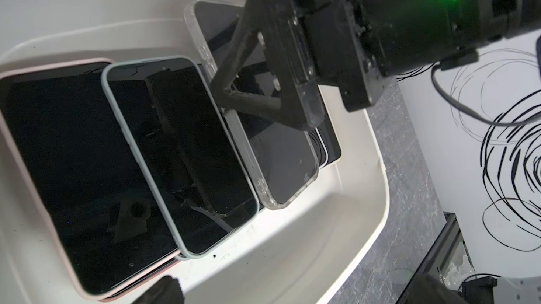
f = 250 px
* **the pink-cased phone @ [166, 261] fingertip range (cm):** 13.3
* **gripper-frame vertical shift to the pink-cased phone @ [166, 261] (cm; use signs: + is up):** -6.7
